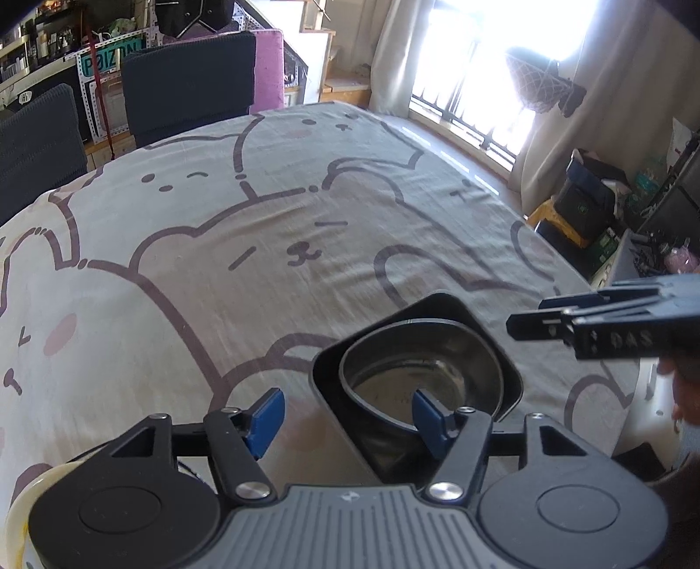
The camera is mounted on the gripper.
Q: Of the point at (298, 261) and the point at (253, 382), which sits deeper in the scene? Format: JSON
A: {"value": "point at (298, 261)"}
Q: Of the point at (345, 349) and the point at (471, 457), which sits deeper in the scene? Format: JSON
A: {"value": "point at (345, 349)"}
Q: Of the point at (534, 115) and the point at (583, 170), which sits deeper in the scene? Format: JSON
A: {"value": "point at (534, 115)"}
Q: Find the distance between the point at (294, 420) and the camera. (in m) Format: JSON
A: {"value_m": 0.23}
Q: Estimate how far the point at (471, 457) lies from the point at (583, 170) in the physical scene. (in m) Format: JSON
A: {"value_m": 1.81}
